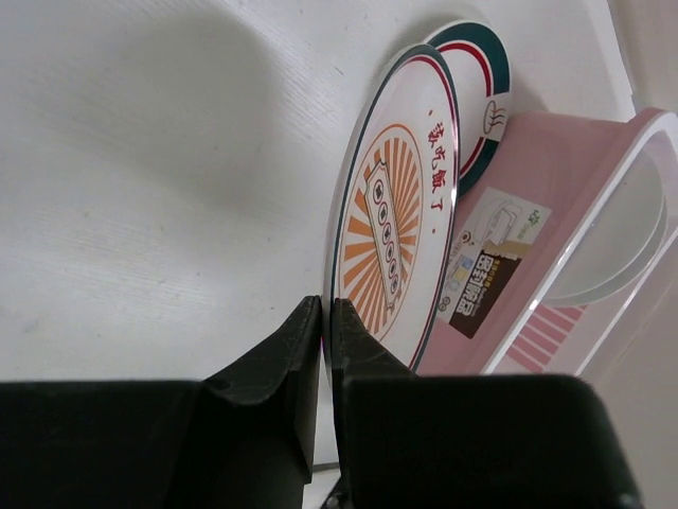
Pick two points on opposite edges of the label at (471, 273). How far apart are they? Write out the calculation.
Real size ≈ 14.6 cm
Edges: (442, 318), (521, 199)
Apparent size = √((521 - 442)² + (318 - 199)²) = 143 px
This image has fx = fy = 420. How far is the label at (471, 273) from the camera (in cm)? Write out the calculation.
Depth = focal length · real size / apparent size = 420 · 14.6 / 143 = 42.9 cm
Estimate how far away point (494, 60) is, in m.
0.397
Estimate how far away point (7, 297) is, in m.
0.256
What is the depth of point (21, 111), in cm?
21.9
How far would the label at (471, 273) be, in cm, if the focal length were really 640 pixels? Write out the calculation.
Depth = focal length · real size / apparent size = 640 · 14.6 / 143 = 65.3 cm
